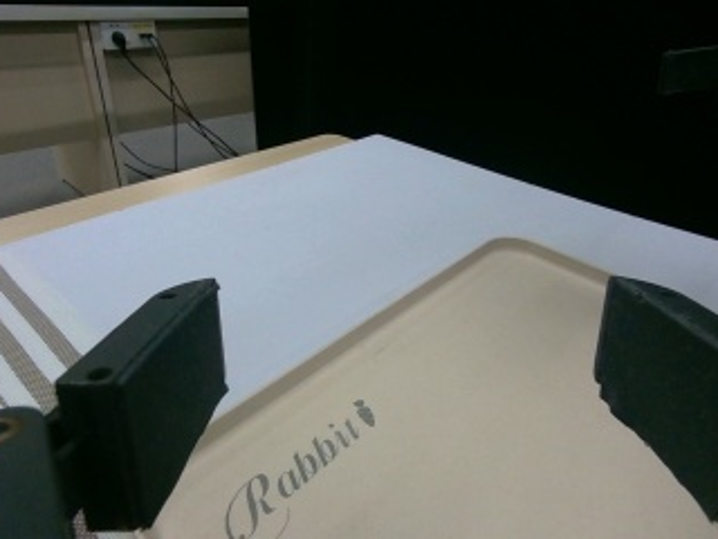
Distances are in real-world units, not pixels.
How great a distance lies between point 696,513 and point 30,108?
1.511 m

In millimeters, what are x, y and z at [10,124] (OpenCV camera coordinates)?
(-863, -359, 1221)

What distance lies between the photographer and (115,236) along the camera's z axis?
441mm

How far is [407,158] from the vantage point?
0.674 metres

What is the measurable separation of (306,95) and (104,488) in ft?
4.839

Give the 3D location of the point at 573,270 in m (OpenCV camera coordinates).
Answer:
(0.191, 0.001, 0.427)

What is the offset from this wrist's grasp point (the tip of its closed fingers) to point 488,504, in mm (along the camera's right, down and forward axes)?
(51, 108, 123)

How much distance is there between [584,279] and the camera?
420 mm

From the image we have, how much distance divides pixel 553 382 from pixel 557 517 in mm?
96

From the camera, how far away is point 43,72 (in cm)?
123.8

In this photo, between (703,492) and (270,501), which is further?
(270,501)

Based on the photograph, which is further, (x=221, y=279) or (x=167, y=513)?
(x=221, y=279)

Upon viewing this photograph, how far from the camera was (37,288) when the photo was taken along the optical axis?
368 mm

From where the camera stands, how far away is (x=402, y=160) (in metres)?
0.661

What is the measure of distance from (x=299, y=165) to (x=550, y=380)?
1.389 ft

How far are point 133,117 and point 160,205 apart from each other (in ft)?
4.192

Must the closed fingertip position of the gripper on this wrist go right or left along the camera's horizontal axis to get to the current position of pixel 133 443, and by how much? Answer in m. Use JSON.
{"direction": "left", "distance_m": 0.044}

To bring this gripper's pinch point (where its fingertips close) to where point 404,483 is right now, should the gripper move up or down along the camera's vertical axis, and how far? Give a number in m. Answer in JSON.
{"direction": "down", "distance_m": 0.100}

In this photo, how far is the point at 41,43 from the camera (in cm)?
121.3

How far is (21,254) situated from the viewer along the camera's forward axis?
15.89 inches

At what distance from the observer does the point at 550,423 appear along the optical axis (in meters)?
0.282

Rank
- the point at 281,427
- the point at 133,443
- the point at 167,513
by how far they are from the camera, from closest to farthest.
the point at 133,443 → the point at 167,513 → the point at 281,427

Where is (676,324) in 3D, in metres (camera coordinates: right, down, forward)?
(0.052, 0.009, 0.077)

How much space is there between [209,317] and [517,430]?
9.29 inches

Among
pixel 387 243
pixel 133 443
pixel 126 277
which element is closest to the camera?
pixel 133 443

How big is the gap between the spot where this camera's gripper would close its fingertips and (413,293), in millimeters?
263

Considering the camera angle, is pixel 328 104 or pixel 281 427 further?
pixel 328 104
